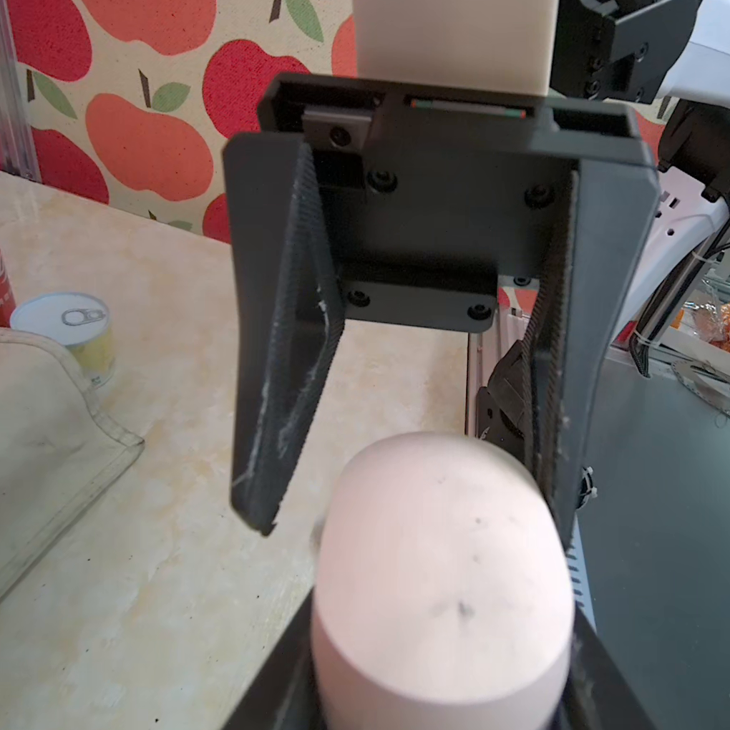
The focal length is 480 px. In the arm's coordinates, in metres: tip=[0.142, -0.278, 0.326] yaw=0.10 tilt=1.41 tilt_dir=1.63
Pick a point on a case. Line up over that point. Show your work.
Case: at (440, 578)
Going straight down, the gripper lands at: (437, 600)
Offset right in the picture: about -0.007 m
Offset up in the picture: about -0.010 m (measured parallel to the ground, though from here the point appears above the landing spot)
Picture right, in the arm's axes = (cos(yaw), sin(yaw)) = (cos(0.10), sin(0.10)) = (0.995, 0.100)
Picture up, in the arm's axes = (-sin(yaw), cos(yaw)) = (-0.100, 0.995)
Move = offset right * picture right + offset up * picture up = -0.007 * (0.995, 0.100) + (-0.010) * (-0.100, 0.995) = (-0.006, -0.011) m
New position = tip + move = (0.142, -0.278) + (-0.006, -0.011) = (0.136, -0.289) m
Distance to move = sqrt((-0.006)^2 + (-0.011)^2) = 0.013 m
Lined up before moving (within 0.02 m)? 0.013 < 0.02, so yes
